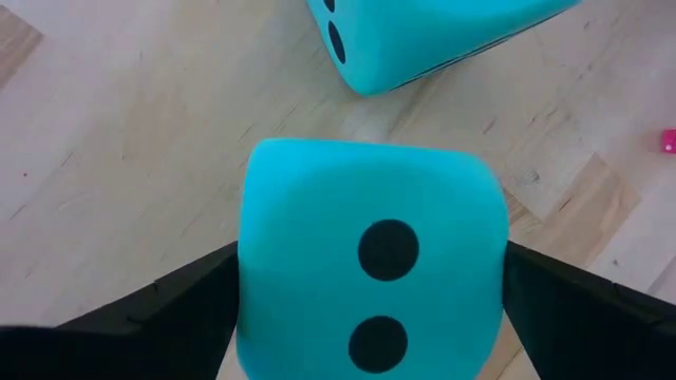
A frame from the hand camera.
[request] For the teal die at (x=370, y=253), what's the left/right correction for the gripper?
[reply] left by 0.2 centimeters
